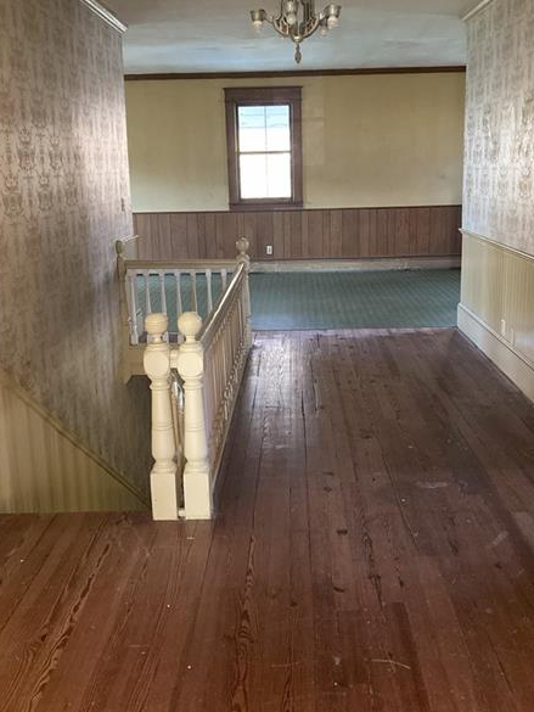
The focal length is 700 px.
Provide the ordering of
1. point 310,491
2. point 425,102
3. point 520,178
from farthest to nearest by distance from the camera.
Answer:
point 425,102 > point 520,178 > point 310,491

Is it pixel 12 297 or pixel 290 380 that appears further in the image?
pixel 290 380

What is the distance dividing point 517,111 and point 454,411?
208 cm

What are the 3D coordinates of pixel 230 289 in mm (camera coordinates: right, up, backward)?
(-230, 424, -4424)

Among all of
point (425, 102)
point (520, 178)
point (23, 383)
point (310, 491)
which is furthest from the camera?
point (425, 102)

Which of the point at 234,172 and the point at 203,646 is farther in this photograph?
the point at 234,172

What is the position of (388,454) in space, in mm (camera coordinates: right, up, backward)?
(636, -513, -3665)

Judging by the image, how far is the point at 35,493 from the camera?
401 cm

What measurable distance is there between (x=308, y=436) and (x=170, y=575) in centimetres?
158

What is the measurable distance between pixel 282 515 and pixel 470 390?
218 cm

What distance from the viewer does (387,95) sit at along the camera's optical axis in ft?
32.2

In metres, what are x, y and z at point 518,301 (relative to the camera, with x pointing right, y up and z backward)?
(1.73, 0.38, -4.77)

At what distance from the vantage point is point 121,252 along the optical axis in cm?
584

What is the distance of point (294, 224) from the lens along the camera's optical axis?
1024 centimetres

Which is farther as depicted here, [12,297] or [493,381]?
[493,381]

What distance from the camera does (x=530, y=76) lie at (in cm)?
432

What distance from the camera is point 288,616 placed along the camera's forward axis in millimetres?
2308

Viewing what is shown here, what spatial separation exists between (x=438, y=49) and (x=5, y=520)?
289 inches

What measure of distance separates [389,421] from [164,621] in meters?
2.20

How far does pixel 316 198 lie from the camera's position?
10.2m

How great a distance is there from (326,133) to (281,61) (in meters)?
1.51

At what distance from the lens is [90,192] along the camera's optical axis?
5.16 m

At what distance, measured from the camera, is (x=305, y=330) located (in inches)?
262
